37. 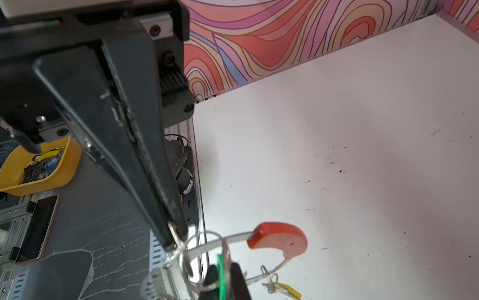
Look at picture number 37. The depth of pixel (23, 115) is 103 millimetres.
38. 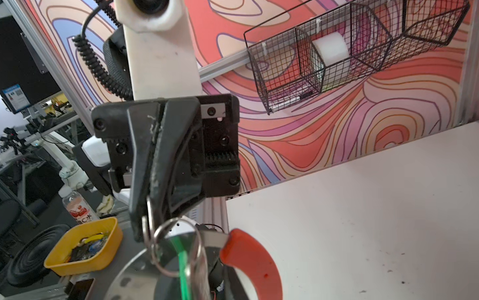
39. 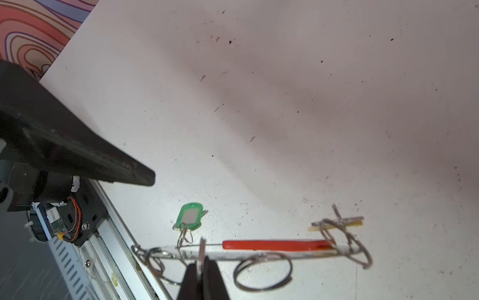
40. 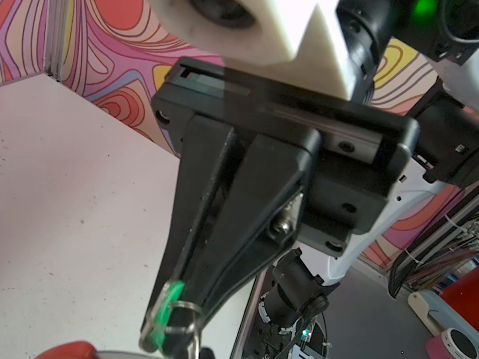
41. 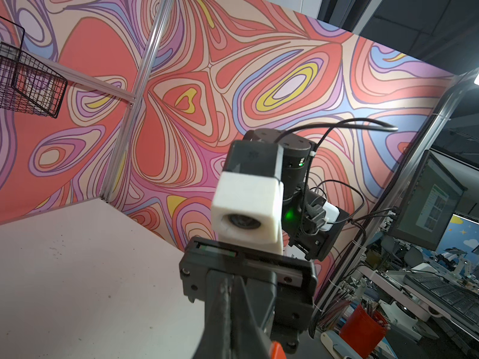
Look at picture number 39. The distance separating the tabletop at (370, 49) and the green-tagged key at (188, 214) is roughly 308 millimetres.
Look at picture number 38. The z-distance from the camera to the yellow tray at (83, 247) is 692 millimetres.
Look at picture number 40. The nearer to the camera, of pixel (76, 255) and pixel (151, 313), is pixel (151, 313).
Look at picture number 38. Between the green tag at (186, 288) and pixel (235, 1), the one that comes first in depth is the green tag at (186, 288).
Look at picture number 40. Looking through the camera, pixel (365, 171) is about 135 millimetres away.
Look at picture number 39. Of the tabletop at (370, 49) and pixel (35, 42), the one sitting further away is pixel (35, 42).
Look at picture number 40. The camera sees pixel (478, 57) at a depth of 288 millimetres.
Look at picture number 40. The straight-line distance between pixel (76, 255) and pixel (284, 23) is 528 millimetres.
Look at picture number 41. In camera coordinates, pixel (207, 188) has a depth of 832 millimetres.
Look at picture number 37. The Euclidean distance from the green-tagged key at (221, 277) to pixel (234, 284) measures 5 millimetres.
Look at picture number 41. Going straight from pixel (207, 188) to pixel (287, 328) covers 700 millimetres.
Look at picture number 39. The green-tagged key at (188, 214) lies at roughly 376 millimetres from the camera.
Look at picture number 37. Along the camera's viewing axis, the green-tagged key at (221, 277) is 80 millimetres out.
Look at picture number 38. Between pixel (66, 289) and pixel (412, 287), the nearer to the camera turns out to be pixel (412, 287).
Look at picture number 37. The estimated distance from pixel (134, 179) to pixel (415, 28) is 816 millimetres.
